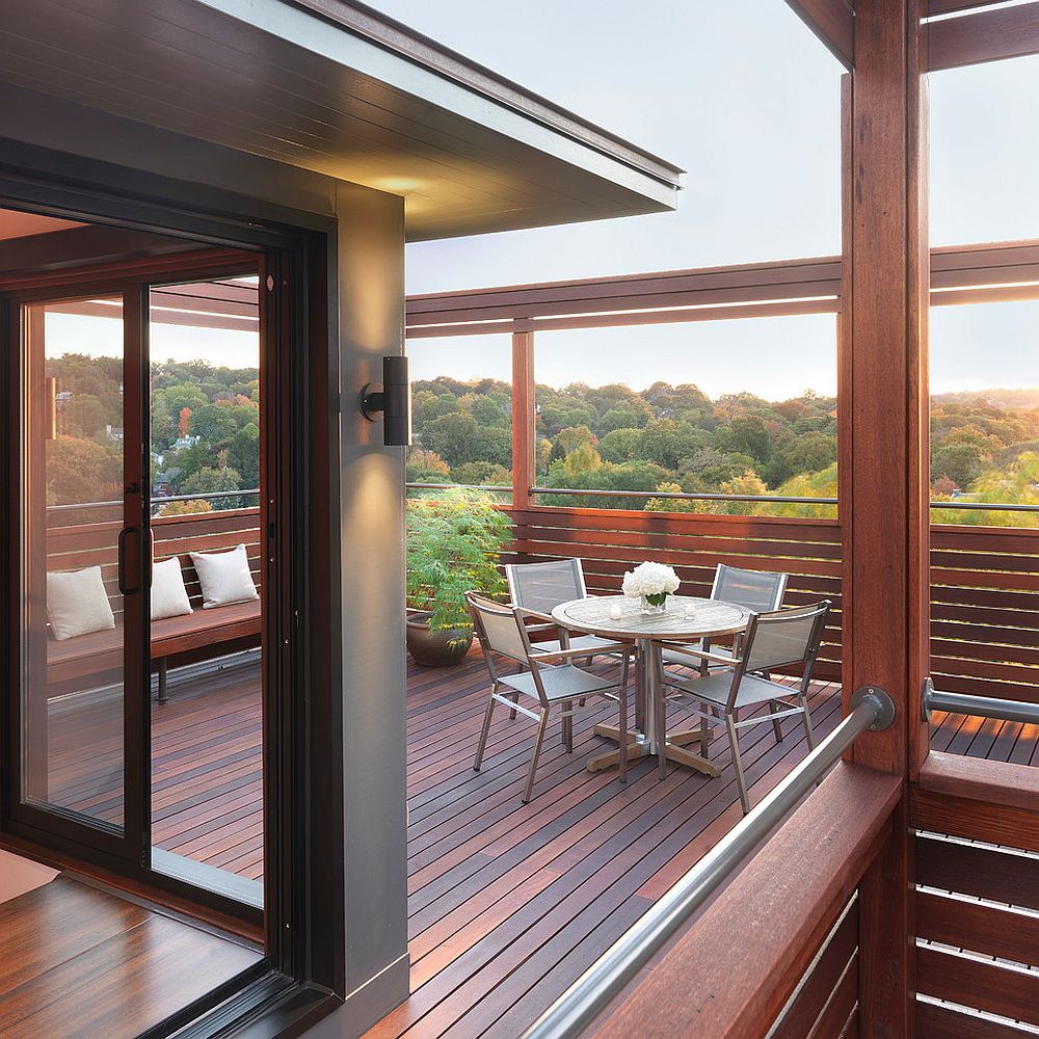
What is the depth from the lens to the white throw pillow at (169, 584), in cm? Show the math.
Opposite edges: (172, 557), (172, 617)
True span across the line of sight ≈ 32.7 cm
Span in the image = 617 − 557 = 60 px
Focal length ≈ 940 px
Depth = focal length × true span / span in the image = 940 × 32.7 / 60 = 512.3 cm
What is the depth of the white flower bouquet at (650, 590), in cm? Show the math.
Opposite edges: (621, 586), (679, 586)
True span across the line of sight ≈ 29.5 cm
Span in the image = 679 − 621 = 58 px
Depth = focal length × true span / span in the image = 940 × 29.5 / 58 = 478.1 cm
